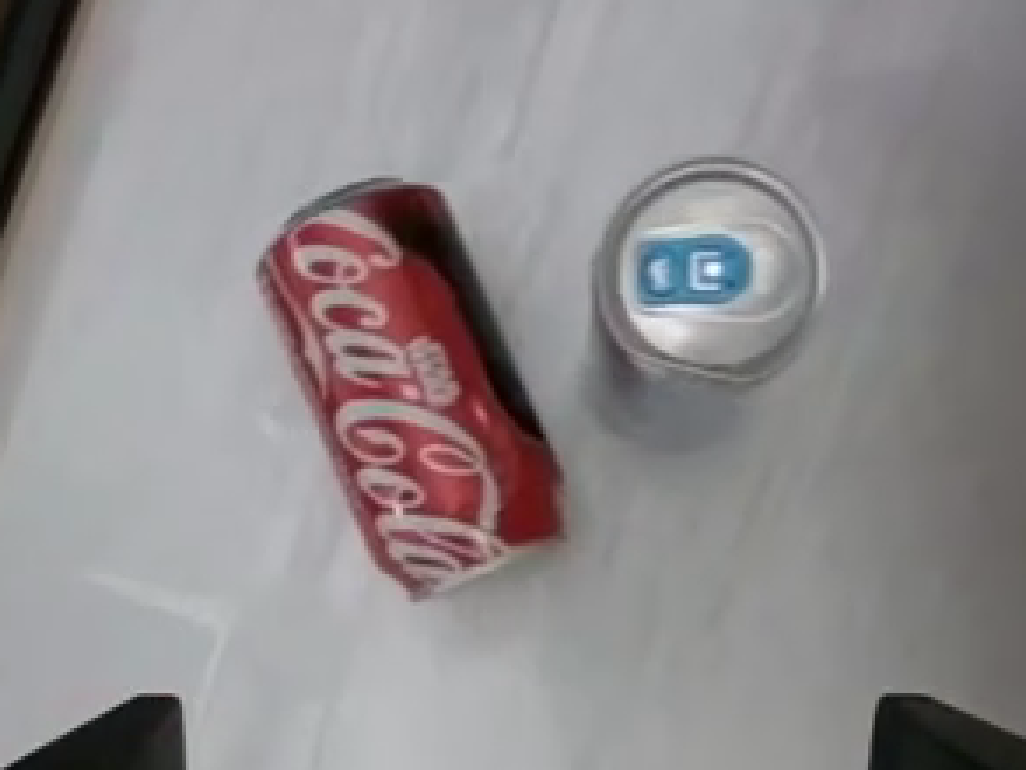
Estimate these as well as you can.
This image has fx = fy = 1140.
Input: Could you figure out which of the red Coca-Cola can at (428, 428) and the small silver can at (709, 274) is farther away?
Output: It would be the red Coca-Cola can.
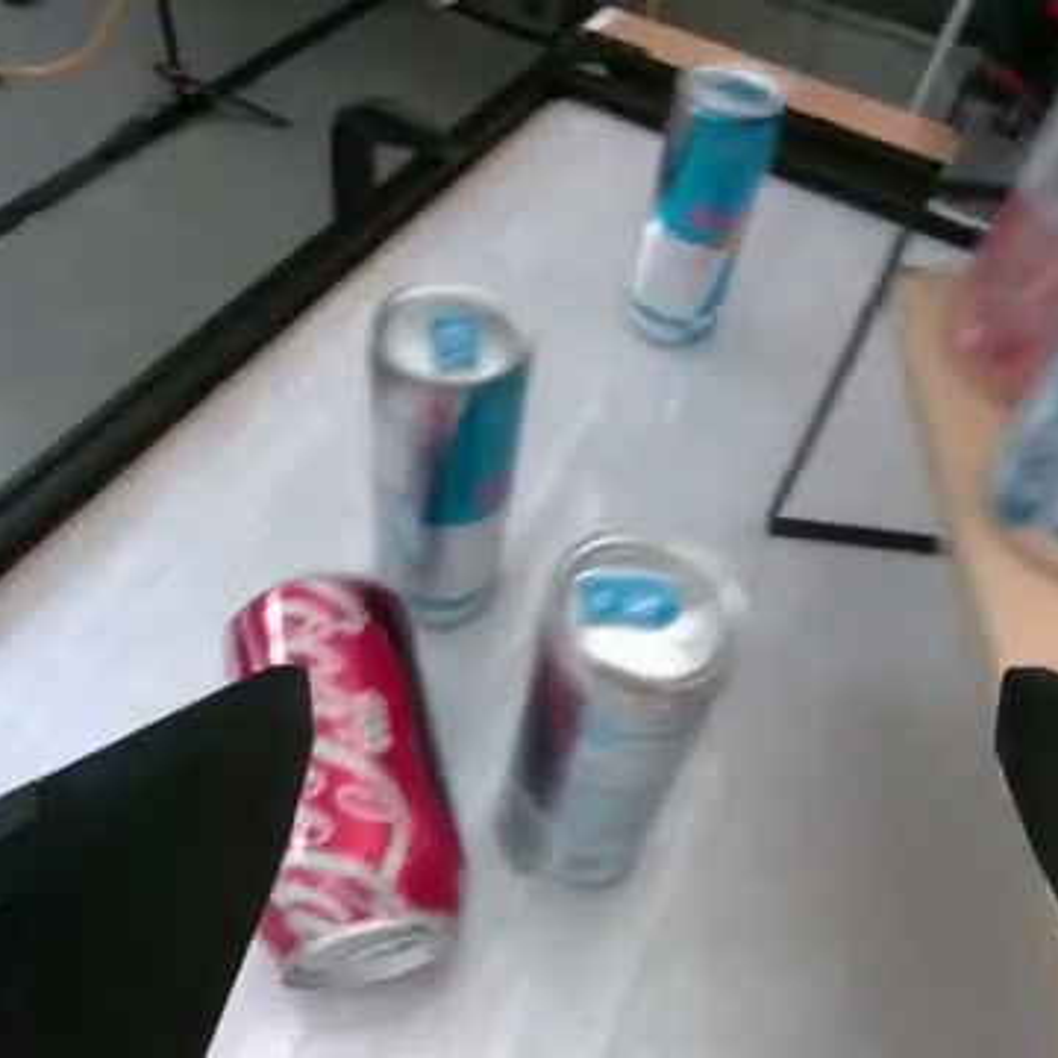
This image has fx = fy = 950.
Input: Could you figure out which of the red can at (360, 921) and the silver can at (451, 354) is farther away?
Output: It would be the silver can.
